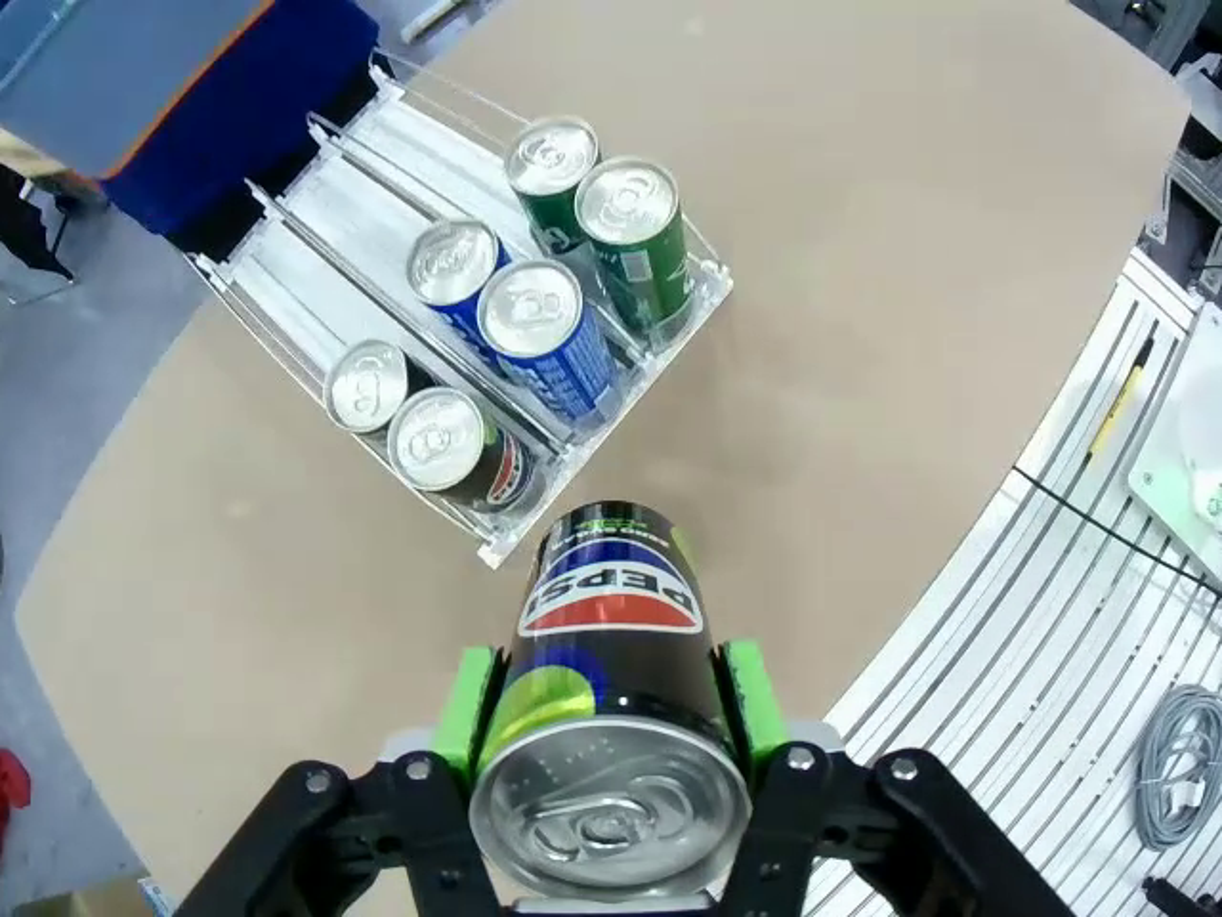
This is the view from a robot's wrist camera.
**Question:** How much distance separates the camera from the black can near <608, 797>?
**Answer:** 10.0 cm.

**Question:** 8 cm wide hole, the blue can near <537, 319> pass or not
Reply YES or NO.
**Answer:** YES.

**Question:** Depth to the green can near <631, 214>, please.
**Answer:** 32.0 cm.

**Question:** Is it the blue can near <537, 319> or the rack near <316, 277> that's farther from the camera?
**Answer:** The rack.

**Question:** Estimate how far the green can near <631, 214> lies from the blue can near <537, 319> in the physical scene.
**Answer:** 6.9 cm.

